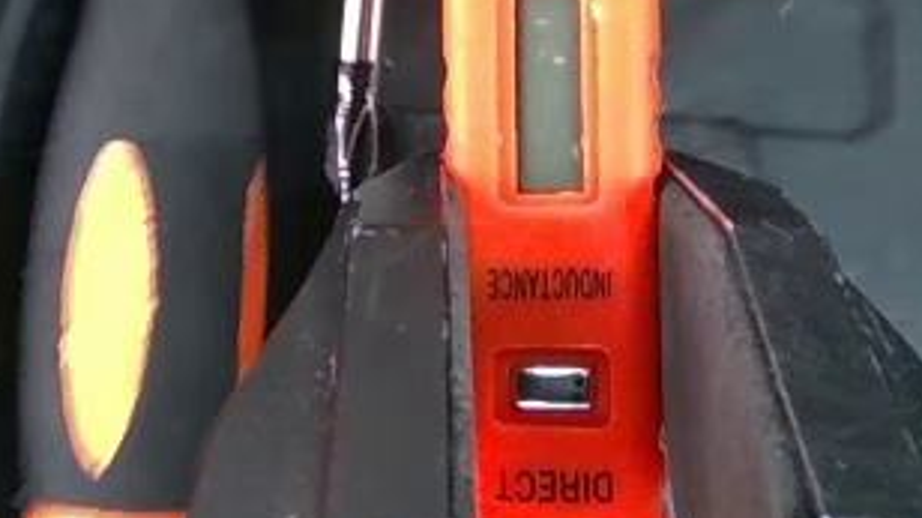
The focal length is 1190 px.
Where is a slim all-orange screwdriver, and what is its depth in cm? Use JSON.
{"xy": [546, 7], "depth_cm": 9.0}
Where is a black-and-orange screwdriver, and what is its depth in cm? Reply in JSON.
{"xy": [130, 339], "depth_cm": 11.3}
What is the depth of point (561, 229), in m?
0.090
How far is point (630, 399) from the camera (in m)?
0.089
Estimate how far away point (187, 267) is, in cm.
11.6
